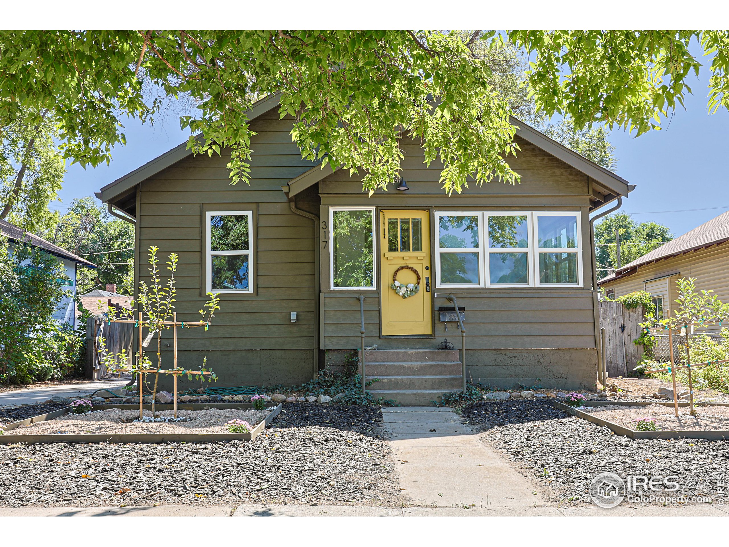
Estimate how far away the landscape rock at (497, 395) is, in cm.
742.2
